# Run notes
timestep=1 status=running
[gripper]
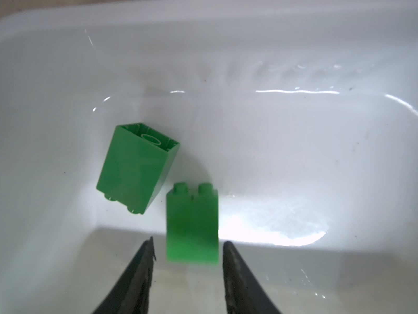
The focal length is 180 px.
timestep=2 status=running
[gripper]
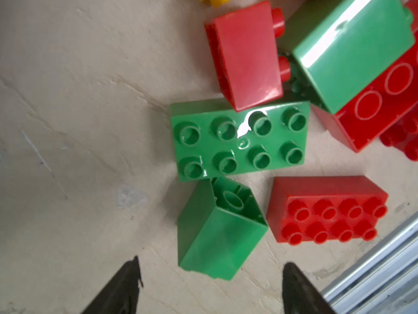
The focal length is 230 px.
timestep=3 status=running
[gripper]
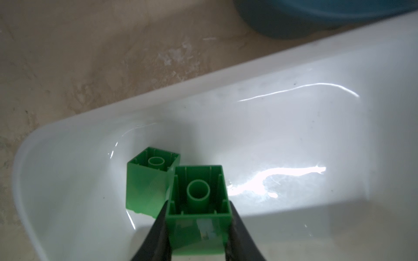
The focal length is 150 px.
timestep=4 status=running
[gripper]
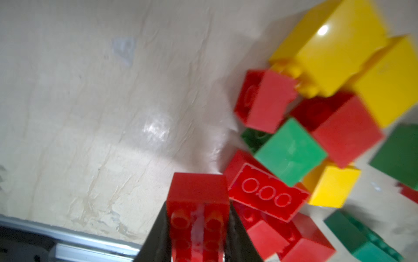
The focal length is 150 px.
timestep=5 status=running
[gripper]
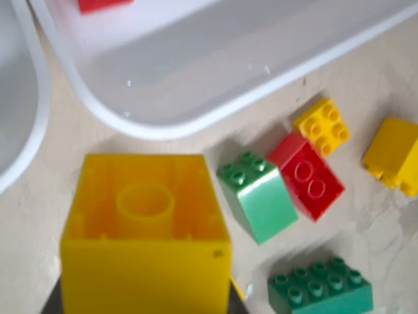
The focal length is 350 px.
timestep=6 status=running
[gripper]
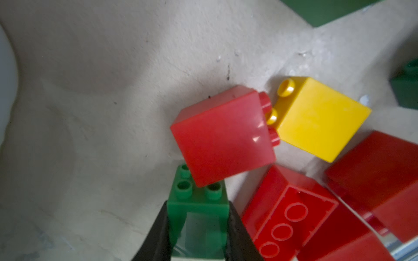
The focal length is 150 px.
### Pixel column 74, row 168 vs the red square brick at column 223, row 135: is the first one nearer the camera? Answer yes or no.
No

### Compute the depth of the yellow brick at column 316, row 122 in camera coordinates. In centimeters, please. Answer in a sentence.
The distance from the camera to the yellow brick at column 316, row 122 is 7.7 centimetres.

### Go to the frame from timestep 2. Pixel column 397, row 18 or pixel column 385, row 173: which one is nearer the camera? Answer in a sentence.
Between pixel column 397, row 18 and pixel column 385, row 173, the lens is nearest to pixel column 397, row 18.

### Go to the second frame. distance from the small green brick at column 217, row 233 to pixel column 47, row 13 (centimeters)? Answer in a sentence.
A straight line from the small green brick at column 217, row 233 to pixel column 47, row 13 would be 11.7 centimetres long.

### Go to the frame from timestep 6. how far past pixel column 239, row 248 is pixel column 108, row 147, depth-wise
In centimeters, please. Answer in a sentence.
How much farther pixel column 108, row 147 is than pixel column 239, row 248 from the camera: 4.4 centimetres.

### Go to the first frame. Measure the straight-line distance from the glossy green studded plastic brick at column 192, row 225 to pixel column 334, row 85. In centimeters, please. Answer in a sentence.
The straight-line distance between the glossy green studded plastic brick at column 192, row 225 and pixel column 334, row 85 is 11.5 centimetres.

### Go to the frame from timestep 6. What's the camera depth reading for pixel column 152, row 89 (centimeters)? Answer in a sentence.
The camera depth at pixel column 152, row 89 is 9.0 centimetres.

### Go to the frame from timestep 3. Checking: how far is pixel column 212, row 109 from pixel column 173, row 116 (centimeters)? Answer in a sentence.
The distance separating pixel column 212, row 109 and pixel column 173, row 116 is roughly 3.4 centimetres.

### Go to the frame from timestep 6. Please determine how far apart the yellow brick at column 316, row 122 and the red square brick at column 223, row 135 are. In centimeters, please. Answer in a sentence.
The vector from the yellow brick at column 316, row 122 to the red square brick at column 223, row 135 has a length of 5.4 centimetres.

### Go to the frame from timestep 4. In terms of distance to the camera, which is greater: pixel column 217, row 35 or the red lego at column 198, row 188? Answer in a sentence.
Between pixel column 217, row 35 and the red lego at column 198, row 188, the greater distance from the camera belongs to pixel column 217, row 35.

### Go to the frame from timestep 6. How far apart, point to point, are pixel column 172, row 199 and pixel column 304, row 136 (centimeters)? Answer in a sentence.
A straight line from pixel column 172, row 199 to pixel column 304, row 136 would be 7.9 centimetres long.

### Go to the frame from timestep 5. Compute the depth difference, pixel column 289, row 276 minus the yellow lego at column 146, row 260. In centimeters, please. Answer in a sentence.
Seen from the camera, pixel column 289, row 276 lies further off than the yellow lego at column 146, row 260 by about 23.5 centimetres.

